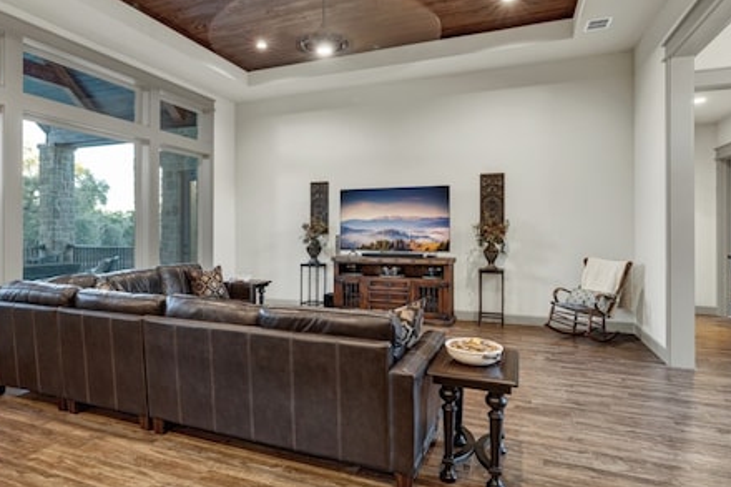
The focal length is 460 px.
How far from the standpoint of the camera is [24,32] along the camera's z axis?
4.05 metres

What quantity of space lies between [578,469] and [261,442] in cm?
171

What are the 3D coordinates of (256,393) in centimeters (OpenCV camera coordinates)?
(-61, 81, 254)

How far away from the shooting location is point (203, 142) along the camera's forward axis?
269 inches

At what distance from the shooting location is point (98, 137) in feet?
17.0

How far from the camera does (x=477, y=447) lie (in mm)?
2638

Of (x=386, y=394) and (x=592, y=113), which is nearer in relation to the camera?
(x=386, y=394)

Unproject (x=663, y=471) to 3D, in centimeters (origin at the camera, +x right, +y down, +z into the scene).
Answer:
(154, 119, 267)

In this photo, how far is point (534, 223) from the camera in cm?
619

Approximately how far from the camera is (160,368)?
276cm

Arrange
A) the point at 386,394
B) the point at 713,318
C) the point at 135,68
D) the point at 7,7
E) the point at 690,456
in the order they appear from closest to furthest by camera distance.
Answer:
the point at 386,394 < the point at 690,456 < the point at 7,7 < the point at 135,68 < the point at 713,318

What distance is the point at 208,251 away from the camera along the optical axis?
6996 millimetres

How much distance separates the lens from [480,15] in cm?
514

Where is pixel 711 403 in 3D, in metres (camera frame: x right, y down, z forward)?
(2.48, 1.14, 3.69)

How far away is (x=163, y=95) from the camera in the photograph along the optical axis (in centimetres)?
596

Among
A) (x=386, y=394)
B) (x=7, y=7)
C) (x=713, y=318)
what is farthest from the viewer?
(x=713, y=318)

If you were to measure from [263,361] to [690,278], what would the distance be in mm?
3984

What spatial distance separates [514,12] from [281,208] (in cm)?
418

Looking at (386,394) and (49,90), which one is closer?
(386,394)

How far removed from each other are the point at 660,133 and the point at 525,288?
2.36 m

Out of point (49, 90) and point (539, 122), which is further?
point (539, 122)

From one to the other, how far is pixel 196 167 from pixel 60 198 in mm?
2410

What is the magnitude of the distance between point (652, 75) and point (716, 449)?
365 cm
